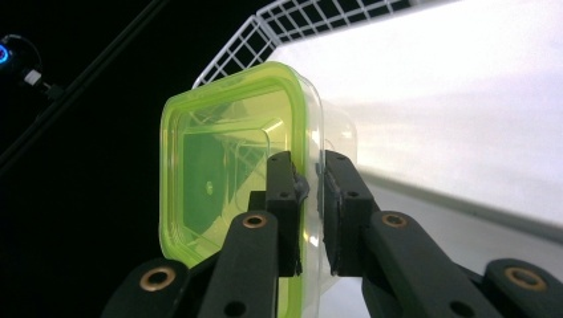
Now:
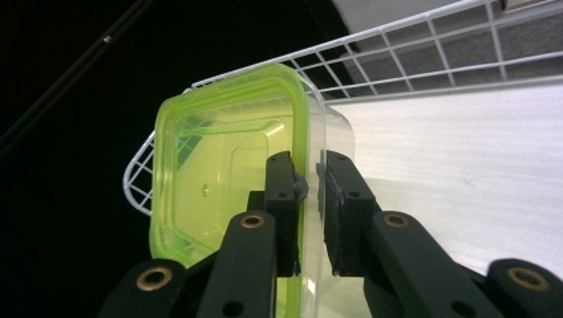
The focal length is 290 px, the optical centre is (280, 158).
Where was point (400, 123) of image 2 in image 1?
[478, 14]
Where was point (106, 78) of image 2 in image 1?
[165, 32]
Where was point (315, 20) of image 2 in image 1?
out of view
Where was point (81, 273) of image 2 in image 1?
[133, 212]
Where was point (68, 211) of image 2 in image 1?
[125, 154]
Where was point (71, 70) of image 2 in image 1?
[134, 22]
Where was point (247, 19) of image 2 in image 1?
out of view
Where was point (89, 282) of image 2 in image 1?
[140, 221]
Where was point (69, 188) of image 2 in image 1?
[127, 134]
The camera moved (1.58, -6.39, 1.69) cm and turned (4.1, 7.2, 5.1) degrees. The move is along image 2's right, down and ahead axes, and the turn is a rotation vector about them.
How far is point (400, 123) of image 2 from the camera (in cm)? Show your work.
In image 1: (478, 14)
Lens distortion: small
Without the rotation = (478, 14) rotated by (-4.1, -7.2, -5.1) degrees = (412, 34)
Shift in y = 34 - 123 = -89 px
Pixels from centre = 34 - 158 = -124 px
Depth = (focal length * move down - pixels from centre * move ahead) / shift = (290 * (-6.39) - (-124) * 1.69) / (-89) = (-1853.1 - (-209.56)) / (-89) = -1643.54 / (-89) = 18.5 cm
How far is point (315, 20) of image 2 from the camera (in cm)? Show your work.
In image 1: out of view, so can't triangulate
Depth by eye ~ 115.2 cm
